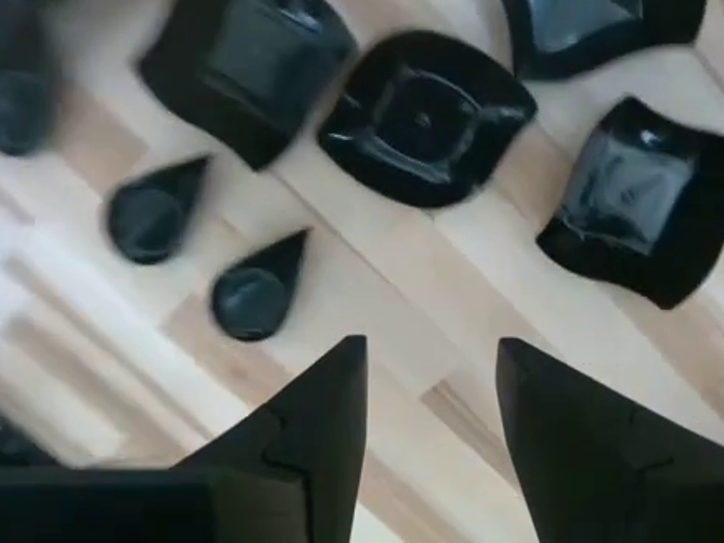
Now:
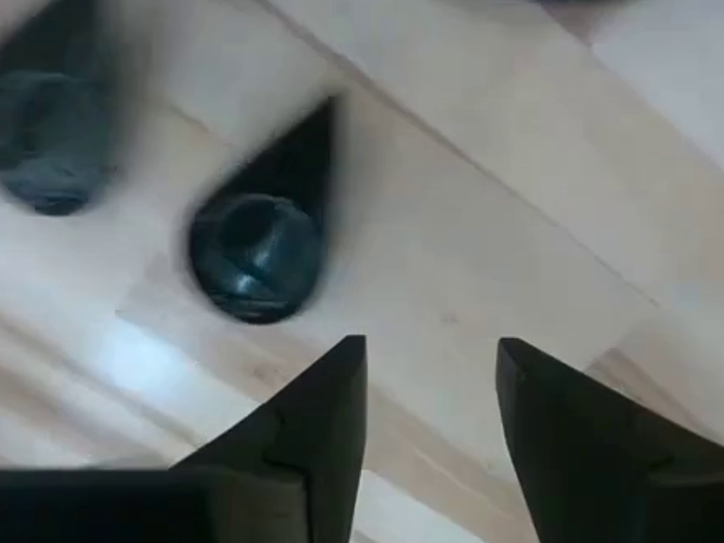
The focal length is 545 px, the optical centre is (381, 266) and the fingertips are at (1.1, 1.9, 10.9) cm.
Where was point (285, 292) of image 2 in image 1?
[264, 323]
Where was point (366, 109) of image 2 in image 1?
[324, 236]
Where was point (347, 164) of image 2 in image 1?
[309, 260]
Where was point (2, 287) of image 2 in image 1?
[89, 302]
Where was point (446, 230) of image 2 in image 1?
[358, 301]
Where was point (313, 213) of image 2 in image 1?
[287, 282]
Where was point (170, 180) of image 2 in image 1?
[212, 256]
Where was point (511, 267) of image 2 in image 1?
[392, 325]
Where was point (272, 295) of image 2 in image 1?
[256, 324]
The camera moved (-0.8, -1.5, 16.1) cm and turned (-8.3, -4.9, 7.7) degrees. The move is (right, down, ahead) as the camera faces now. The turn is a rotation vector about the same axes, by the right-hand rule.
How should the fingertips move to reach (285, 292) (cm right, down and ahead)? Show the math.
Match in image 1: (264, 323)
Lens distortion: small
With the camera's turn undone = (264, 323) rotated by (8.3, 4.9, -7.7) degrees = (316, 256)
Parallax in y = 256 - 292 = -36 px
Pixels from centre = 256 - 266 = -10 px
Depth = (focal length * move down - pixels from centre * move ahead) / parallax = (545 * (-1.5) - (-10) * 16.1) / (-36) = (-817.5 - (-161)) / (-36) = -656.5 / (-36) = 18.2 cm
Right of the camera = (x - centre x) * depth / focal length = (285 - 381) * 18.2 / 545 = -3.2 cm
Down from the camera = (y - centre y) * depth / focal length = (292 - 266) * 18.2 / 545 = 0.9 cm
From the fingertips = (right, down, depth) - fingertips = (-3.2, 0.9, 18.2) - (1.1, 1.9, 10.9) = (-4.3, -1.0, 7.3) cm
Would closing now pinch that exact spot? no
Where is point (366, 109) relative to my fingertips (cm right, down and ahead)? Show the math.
Match in image 1: (324, 236)
Lens distortion: small
With the camera's turn undone = (324, 236) rotated by (8.3, 4.9, -7.7) degrees = (361, 161)
Parallax in y = 161 - 109 = 52 px
Pixels from centre = 161 - 266 = -105 px
Depth = (focal length * move down - pixels from centre * move ahead) / parallax = (545 * (-1.5) - (-105) * 16.1) / 52 = (-817.5 - (-1690.5)) / 52 = 873 / 52 = 16.8 cm
Right of the camera = (x - centre x) * depth / focal length = (366 - 381) * 16.8 / 545 = -0.5 cm
Down from the camera = (y - centre y) * depth / focal length = (109 - 266) * 16.8 / 545 = -4.8 cm
From the fingertips = (right, down, depth) - fingertips = (-0.5, -4.8, 16.8) - (1.1, 1.9, 10.9) = (-1.6, -6.7, 5.9) cm
Would closing now pinch that exact spot? no
